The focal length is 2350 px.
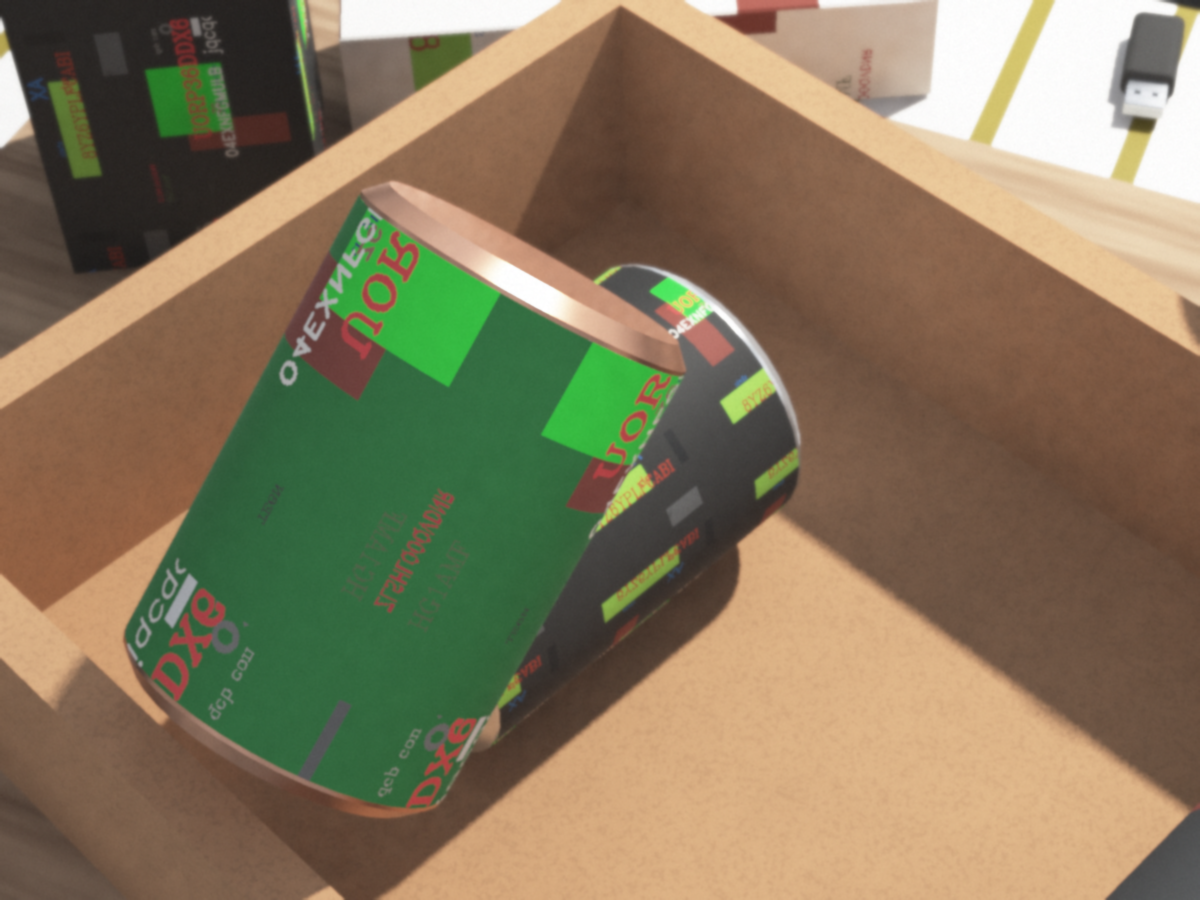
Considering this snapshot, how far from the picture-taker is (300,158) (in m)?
0.66

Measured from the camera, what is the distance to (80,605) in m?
0.60

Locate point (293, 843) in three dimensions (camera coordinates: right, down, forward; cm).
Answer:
(-7.2, 9.3, 55.4)

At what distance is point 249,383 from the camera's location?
61.3 centimetres

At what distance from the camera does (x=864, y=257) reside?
24.55 inches

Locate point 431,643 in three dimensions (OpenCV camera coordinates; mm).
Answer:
(-32, 37, 449)

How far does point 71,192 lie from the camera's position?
0.66 metres

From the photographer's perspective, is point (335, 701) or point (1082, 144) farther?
point (1082, 144)

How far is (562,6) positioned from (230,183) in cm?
10.8

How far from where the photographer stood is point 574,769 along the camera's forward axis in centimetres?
56.4

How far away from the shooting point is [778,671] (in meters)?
0.58

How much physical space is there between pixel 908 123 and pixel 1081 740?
22.9 cm

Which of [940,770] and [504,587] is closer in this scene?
[504,587]

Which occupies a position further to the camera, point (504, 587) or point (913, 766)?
point (913, 766)

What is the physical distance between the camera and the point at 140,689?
0.58 metres

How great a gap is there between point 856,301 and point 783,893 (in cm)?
17.5

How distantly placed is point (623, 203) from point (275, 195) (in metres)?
0.13
